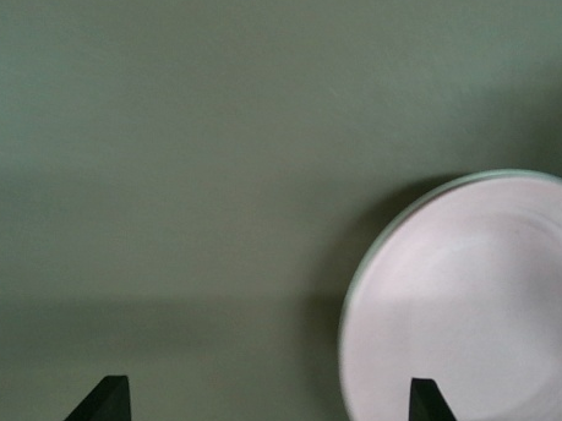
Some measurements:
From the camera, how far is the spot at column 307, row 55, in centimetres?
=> 26.9 centimetres
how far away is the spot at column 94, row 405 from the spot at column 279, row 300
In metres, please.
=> 0.164 metres
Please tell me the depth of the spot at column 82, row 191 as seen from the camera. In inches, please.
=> 10.4 inches
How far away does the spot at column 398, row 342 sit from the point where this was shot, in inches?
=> 11.0 inches
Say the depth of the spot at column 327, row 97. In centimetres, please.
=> 27.3 centimetres
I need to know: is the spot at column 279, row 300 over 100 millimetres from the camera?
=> yep
